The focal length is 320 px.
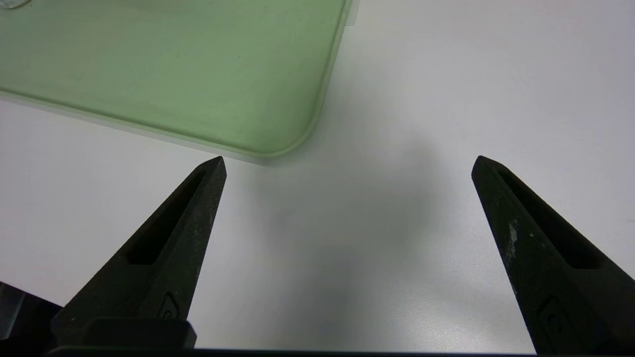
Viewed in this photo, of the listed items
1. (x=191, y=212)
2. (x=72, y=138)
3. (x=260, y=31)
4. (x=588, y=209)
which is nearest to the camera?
(x=191, y=212)

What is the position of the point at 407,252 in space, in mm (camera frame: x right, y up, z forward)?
(53, -44, 198)

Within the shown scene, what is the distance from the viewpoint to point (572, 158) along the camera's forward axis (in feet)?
0.617

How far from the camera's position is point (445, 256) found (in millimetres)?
193

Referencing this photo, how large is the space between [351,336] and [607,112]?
0.203 meters

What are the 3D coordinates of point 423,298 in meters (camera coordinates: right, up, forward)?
(0.062, -0.071, 0.192)

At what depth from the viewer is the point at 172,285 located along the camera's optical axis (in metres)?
0.079

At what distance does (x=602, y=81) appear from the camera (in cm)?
19.1

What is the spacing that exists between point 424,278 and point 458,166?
72mm

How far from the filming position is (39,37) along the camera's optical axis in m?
0.280

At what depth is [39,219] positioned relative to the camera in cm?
25.4

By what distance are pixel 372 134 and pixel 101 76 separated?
0.741 ft

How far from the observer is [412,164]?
20.5 centimetres

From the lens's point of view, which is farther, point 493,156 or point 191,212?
point 493,156

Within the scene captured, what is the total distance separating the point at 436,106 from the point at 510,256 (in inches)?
5.47

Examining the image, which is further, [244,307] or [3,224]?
[3,224]

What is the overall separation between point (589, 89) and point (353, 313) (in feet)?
0.646

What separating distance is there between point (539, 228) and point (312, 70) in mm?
182

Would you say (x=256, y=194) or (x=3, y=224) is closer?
(x=256, y=194)

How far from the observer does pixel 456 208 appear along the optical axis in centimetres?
19.6

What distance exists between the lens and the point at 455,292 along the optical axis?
0.189 meters

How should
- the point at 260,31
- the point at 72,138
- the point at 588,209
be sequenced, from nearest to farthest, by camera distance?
1. the point at 588,209
2. the point at 260,31
3. the point at 72,138

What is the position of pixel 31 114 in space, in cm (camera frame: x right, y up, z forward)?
(-24.6, 5.7, 27.1)
